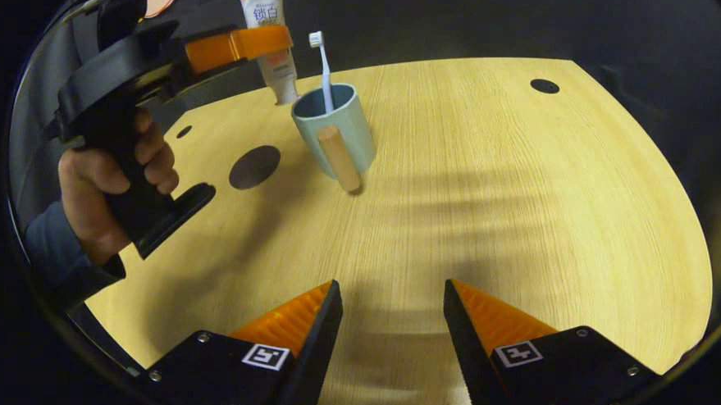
The dark round coaster at column 254, row 166 closer than the table at column 516, row 201? Yes or no?
No.
I want to know how far the white tube at column 262, row 0 is from the camera. Reply in plain English.
It's roughly 5.5 in from the lens.
How far into the scene is pixel column 337, row 272, counting from the camera? Reply in plain English.
About 9.7 in.
I need the actual distance from the white tube at column 262, row 0 to the dark round coaster at column 254, row 166, not the on-screen one. Reply in plain English.
That's roughly 10.8 in.
From this vantage point, how far off is pixel column 523, row 54? Reply in plain English.
Somewhere near 14.4 in.
Compute the depth of pixel column 567, row 85 in camera coordinates. Reply in plain English.
Its depth is about 12.0 in.
If you measured straight from pixel column 349, row 106 to pixel column 337, row 272 with a ruler, what would you get? Reply in plain English.
Roughly 7.2 in.
Distance of pixel column 349, row 106 from the lens? Reply in plain English.
Estimated at 9.4 in.
